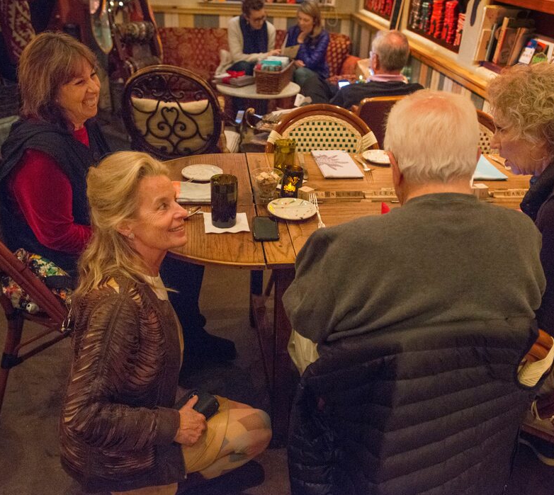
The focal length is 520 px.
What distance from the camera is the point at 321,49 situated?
4959 millimetres

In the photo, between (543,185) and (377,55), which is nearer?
(543,185)

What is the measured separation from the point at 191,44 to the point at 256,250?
4861mm

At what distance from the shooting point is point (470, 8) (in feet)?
11.2

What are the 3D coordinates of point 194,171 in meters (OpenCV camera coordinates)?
(-0.32, -0.30, 2.04)

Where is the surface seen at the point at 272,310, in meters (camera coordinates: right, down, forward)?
(-0.02, 0.32, 2.68)

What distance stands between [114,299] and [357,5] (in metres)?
6.01

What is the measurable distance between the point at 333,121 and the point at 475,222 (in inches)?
65.2

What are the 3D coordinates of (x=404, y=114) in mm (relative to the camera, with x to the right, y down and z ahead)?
(256, -267, 1045)

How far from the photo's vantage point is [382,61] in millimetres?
3120

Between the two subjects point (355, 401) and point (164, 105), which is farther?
point (164, 105)

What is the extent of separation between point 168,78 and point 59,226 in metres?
1.37

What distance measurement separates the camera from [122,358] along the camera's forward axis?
116cm

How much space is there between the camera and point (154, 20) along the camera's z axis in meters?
4.95

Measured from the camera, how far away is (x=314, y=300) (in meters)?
0.98

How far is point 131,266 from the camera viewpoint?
1229mm

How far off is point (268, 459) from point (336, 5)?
573 centimetres

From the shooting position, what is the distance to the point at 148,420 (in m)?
1.20

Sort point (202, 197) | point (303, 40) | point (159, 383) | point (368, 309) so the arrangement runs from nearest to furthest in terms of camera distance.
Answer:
point (368, 309) → point (159, 383) → point (202, 197) → point (303, 40)

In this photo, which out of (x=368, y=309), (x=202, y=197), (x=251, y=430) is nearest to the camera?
(x=368, y=309)

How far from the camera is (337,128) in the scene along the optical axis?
249cm

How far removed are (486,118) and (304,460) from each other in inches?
74.8

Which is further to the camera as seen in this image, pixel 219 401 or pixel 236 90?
pixel 236 90
